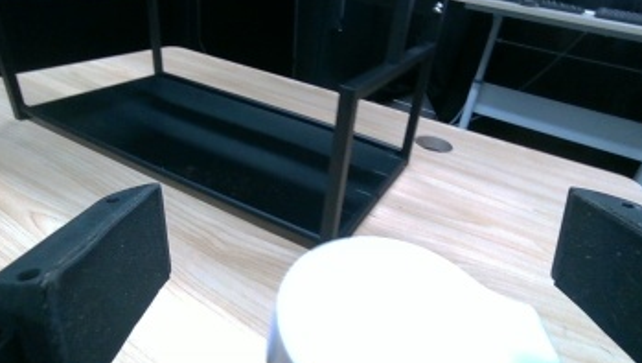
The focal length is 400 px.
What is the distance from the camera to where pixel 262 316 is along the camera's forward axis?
225 mm

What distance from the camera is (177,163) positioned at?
0.332m

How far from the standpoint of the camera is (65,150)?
0.353 meters

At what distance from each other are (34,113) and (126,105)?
8.1 centimetres

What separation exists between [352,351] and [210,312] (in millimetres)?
169

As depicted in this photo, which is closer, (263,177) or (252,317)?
(252,317)

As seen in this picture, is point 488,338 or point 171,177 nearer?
point 488,338

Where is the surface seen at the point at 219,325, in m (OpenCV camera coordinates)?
(-0.054, 0.076, 0.215)

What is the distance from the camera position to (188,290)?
0.765ft

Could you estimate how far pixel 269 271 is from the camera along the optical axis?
25.4 centimetres

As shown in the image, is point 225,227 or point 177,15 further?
point 177,15

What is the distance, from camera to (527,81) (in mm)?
1715

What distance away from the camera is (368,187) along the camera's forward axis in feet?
1.109

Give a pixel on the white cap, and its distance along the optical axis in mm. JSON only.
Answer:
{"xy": [400, 312], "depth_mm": 81}

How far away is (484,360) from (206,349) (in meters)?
0.164

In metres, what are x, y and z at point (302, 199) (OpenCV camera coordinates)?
(-0.014, 0.014, 0.311)

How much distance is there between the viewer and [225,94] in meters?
0.473
